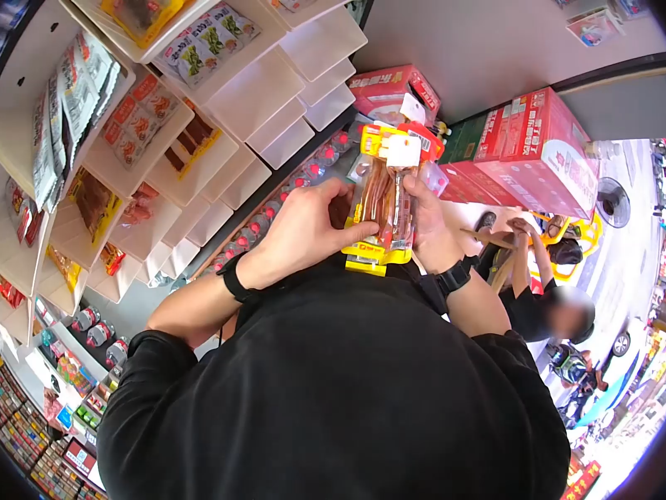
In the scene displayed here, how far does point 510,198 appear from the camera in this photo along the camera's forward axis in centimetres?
96.3

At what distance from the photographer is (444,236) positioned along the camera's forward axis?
1.211ft

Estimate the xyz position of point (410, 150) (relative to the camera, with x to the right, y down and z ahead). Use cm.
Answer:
(10.1, -12.5, 29.9)

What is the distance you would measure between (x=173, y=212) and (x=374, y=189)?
529 millimetres

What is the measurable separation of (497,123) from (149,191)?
1.153 m

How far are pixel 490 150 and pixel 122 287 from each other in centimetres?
130.9

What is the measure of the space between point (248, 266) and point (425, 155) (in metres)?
0.274

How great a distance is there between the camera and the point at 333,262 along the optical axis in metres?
0.386

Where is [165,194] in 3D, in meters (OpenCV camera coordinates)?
(-0.453, -0.142, 0.569)

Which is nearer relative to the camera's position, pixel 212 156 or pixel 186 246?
pixel 212 156

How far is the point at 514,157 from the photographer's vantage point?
22.38 inches

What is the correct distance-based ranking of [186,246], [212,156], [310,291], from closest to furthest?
[310,291]
[212,156]
[186,246]

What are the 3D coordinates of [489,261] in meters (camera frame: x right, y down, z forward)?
(0.988, 0.091, 1.398)

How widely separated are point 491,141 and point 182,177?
3.300 ft

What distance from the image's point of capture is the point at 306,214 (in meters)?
0.279

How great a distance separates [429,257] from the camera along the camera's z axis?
0.381 metres

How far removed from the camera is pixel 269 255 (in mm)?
289

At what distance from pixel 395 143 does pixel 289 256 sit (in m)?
0.182

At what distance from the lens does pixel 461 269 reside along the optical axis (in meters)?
0.360

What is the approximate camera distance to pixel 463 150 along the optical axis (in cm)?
89.5

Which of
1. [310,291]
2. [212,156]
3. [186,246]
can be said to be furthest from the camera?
[186,246]

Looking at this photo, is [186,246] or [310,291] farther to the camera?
[186,246]
